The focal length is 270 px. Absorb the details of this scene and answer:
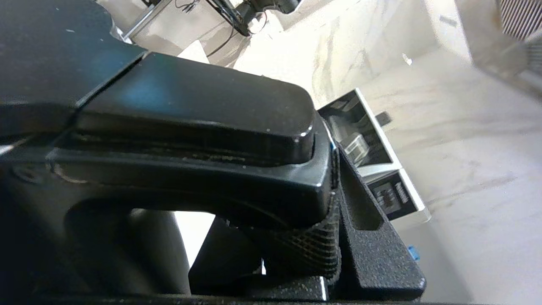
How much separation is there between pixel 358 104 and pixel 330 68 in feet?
3.02

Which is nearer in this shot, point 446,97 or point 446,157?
point 446,157

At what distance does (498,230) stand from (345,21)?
1147 millimetres

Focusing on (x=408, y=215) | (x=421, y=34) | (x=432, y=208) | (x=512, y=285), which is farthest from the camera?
(x=421, y=34)

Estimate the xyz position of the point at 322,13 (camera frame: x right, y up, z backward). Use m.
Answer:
(0.274, 0.771, -1.481)

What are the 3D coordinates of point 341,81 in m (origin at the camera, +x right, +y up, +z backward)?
(0.408, 0.428, -1.585)

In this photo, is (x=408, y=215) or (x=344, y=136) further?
(x=344, y=136)

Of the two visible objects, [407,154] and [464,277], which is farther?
[407,154]

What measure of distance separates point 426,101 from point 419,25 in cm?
44.9

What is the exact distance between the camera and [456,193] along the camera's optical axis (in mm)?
802

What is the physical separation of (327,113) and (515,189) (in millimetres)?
538

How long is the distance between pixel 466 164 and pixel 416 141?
207 millimetres

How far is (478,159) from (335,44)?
3.052 feet

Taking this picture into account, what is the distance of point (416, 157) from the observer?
0.98 meters

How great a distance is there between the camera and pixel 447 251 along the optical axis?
71.4cm

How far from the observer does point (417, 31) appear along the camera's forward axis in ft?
4.36

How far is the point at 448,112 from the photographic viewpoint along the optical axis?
1.02m

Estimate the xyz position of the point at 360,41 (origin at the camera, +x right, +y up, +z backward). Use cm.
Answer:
(47.2, 60.4, -144.9)

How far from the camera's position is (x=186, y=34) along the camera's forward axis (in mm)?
1279

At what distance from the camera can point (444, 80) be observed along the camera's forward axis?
1147 millimetres

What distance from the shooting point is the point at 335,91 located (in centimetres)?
160.9

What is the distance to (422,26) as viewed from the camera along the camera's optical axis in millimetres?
1306

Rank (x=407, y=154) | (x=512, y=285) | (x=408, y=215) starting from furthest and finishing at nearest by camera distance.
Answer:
(x=407, y=154) > (x=512, y=285) > (x=408, y=215)
